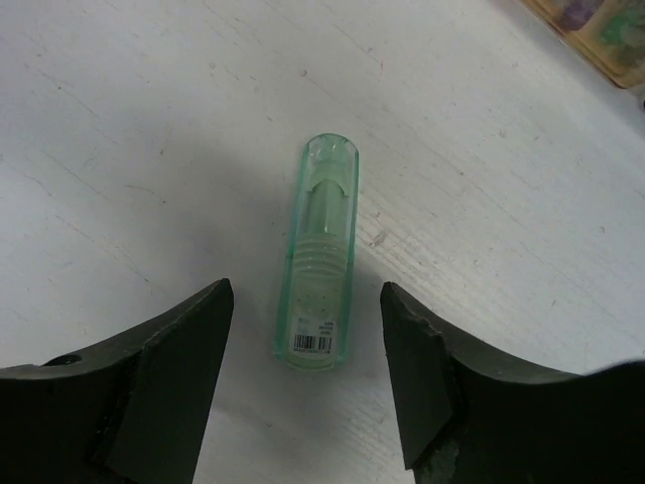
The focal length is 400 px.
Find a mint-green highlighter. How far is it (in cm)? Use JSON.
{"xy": [320, 251], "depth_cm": 14.0}
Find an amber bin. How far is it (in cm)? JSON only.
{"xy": [595, 35], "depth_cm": 14.4}
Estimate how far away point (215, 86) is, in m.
0.147
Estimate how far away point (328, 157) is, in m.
0.142
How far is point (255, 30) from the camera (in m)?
0.148
